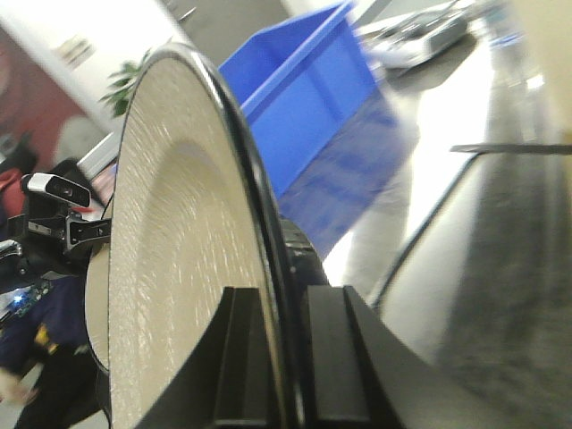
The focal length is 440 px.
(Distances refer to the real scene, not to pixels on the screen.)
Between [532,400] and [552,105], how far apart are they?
304 millimetres

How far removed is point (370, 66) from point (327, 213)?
0.333 meters

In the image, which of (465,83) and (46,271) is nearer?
(46,271)

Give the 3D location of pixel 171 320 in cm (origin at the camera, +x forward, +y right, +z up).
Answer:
(22.2, -5.8, -6.0)

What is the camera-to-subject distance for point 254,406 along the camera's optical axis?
0.244ft

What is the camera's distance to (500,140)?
56.3cm

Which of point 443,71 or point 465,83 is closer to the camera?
point 465,83

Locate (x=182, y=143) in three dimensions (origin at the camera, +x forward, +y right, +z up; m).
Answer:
(0.180, -0.042, 0.024)

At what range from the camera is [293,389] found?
81mm

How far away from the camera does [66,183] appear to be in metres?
0.425

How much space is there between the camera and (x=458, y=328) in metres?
0.404

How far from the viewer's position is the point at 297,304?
0.097 metres

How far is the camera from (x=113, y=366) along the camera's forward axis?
0.795 ft

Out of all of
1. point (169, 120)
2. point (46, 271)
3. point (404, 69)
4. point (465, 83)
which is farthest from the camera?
point (404, 69)

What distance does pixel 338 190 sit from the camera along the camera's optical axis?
0.691 metres

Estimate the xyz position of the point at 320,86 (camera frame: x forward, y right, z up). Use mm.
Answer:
(777, 61, 205)

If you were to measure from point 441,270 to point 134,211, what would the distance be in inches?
13.55

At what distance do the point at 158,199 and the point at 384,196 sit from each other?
44.7cm

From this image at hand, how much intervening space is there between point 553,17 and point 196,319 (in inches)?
15.92

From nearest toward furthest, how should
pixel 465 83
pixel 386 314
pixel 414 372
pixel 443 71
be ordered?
pixel 414 372
pixel 386 314
pixel 465 83
pixel 443 71

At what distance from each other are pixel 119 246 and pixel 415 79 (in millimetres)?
692

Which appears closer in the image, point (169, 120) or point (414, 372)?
point (414, 372)

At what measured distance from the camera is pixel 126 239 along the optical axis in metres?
0.240
